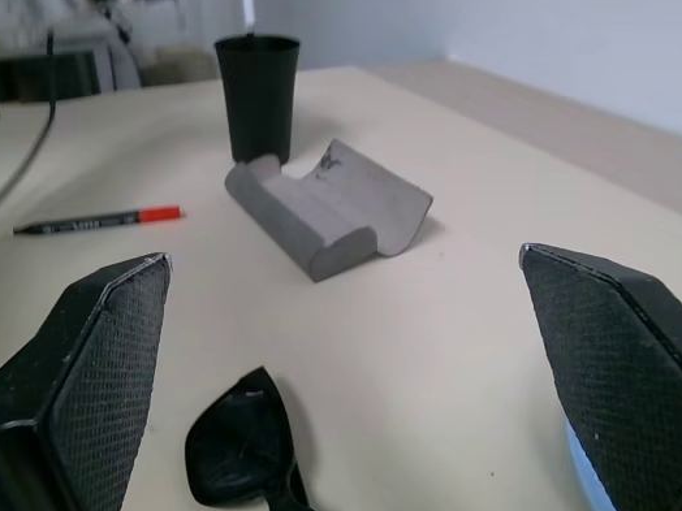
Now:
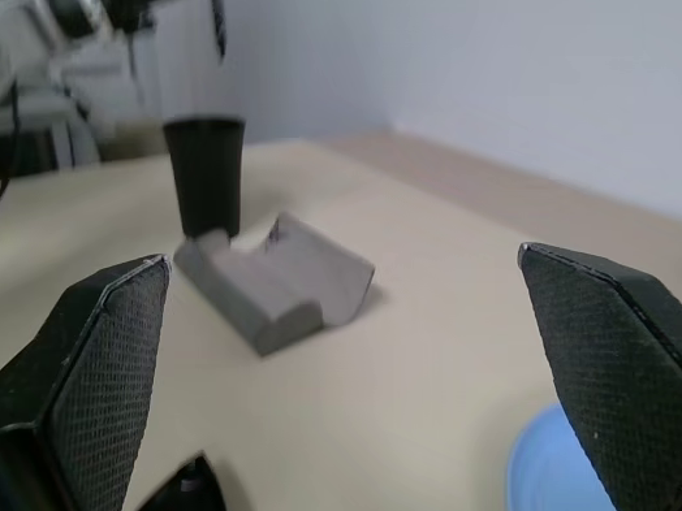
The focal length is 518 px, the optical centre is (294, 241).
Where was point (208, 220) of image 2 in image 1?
[260, 145]
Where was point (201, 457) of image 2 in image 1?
[262, 370]
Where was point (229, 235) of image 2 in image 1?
[281, 162]
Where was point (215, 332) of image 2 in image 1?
[268, 256]
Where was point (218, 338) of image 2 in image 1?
[271, 262]
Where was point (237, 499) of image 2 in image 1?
[295, 414]
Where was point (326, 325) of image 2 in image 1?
[380, 254]
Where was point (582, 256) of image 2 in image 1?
on the gripper
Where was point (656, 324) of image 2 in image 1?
on the gripper
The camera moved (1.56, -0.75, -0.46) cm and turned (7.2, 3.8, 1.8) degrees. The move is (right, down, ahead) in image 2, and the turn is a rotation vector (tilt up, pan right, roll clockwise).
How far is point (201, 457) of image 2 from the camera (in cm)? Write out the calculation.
In image 1: (262, 370)
Lens distortion: small
Without the rotation = (262, 370) rotated by (-7.2, -3.8, -1.8) degrees = (231, 444)
Parallax in x = 231 - 201 = 30 px
Pixels from centre = 231 - 294 = -63 px
Depth = (focal length × move right - pixels from centre × move ahead) / parallax = (518 × 1.56 - (-63) × (-0.46)) / 30 = (808.08 - 28.98) / 30 = 779.1 / 30 = 26.0 cm
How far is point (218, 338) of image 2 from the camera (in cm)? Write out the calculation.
In image 1: (271, 262)
Lens distortion: small
Without the rotation = (271, 262) rotated by (-7.2, -3.8, -1.8) degrees = (238, 329)
Parallax in x = 238 - 218 = 20 px
Pixels from centre = 238 - 294 = -56 px
Depth = (focal length × move right - pixels from centre × move ahead) / parallax = (518 × 1.56 - (-56) × (-0.46)) / 20 = (808.08 - 25.76) / 20 = 782.32 / 20 = 39.1 cm
